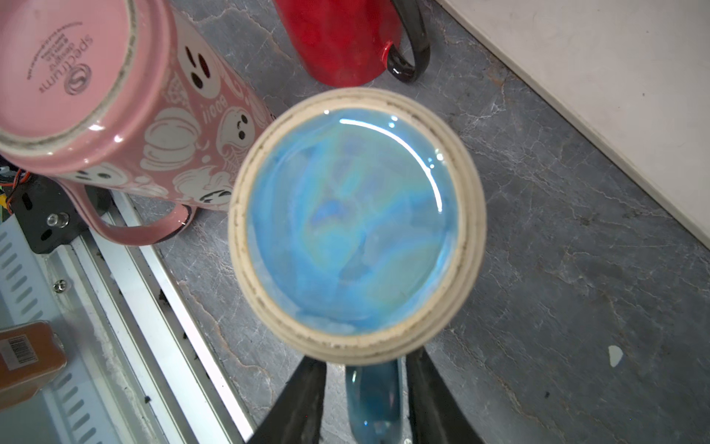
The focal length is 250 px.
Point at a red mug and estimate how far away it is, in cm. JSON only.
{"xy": [338, 39], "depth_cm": 16.2}
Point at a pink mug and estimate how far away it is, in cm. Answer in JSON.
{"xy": [96, 96], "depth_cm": 8.9}
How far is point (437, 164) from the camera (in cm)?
7.3
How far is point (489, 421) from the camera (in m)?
0.165
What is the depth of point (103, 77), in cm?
9.0
